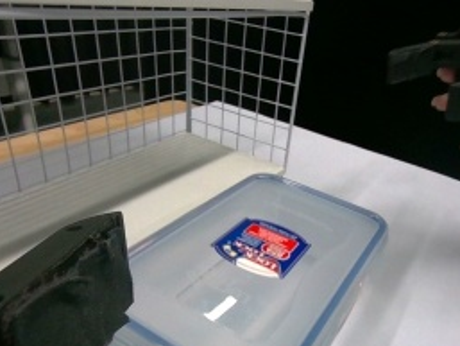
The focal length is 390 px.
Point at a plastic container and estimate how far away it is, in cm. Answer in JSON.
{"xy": [247, 271], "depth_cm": 22.5}
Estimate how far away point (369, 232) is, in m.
0.28
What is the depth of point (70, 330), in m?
0.06
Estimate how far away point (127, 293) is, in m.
0.08
